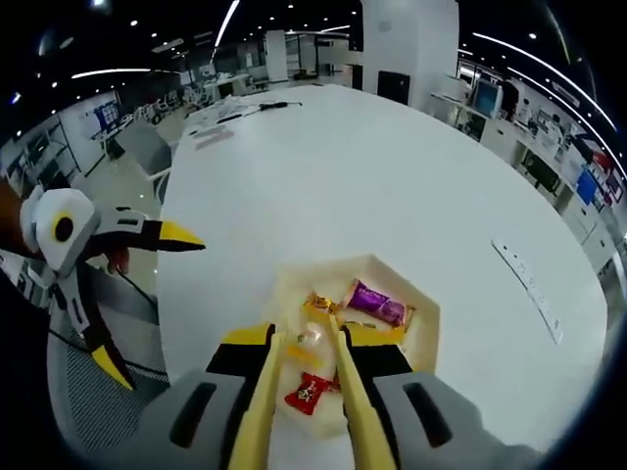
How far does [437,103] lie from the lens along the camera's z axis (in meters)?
2.045

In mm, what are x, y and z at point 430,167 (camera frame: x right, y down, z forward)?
(316, -180, 462)

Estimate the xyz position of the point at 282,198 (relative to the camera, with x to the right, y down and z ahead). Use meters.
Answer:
(-0.054, -0.072, 0.389)

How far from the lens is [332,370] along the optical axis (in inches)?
7.41

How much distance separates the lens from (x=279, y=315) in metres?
0.227

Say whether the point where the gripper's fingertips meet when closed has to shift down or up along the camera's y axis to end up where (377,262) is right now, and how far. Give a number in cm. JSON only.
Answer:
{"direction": "up", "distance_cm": 2.1}

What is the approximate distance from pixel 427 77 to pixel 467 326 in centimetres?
294.5

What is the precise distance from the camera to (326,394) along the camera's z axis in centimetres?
17.4

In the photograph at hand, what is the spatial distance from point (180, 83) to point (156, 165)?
19.535 feet

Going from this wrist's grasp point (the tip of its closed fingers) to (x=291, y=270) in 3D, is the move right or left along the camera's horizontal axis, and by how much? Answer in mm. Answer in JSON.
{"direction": "left", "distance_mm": 35}

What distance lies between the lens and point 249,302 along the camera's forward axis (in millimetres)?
255

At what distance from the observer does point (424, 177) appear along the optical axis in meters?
0.431

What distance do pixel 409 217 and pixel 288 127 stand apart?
52.8 cm

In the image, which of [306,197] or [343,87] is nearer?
[306,197]

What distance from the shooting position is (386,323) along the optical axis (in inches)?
8.42

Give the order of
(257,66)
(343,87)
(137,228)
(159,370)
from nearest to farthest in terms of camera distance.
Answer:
(137,228) → (159,370) → (343,87) → (257,66)

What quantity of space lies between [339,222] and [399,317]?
0.600 feet

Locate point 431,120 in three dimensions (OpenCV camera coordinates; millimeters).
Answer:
(588, -562, 772)

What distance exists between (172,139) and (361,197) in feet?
14.028

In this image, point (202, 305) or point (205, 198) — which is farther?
point (205, 198)

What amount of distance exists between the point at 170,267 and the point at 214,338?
0.155m

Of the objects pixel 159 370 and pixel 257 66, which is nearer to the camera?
pixel 159 370

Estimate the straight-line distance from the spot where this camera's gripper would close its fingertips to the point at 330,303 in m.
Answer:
0.116

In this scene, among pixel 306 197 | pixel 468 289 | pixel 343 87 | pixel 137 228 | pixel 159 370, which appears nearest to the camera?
pixel 137 228

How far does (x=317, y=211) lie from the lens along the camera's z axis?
360 millimetres

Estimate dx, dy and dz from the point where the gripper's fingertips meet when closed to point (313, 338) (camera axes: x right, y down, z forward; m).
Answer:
(-0.008, 0.052, 0.071)

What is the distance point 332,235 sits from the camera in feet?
1.063
